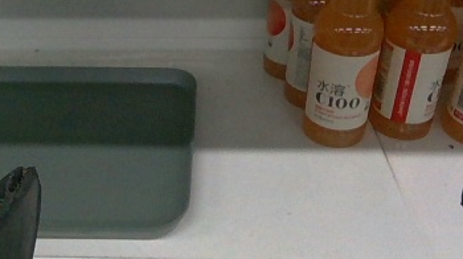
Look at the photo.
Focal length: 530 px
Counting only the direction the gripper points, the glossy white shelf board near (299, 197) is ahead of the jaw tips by 26.4 cm.
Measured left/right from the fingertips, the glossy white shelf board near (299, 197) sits 7.0 cm right.
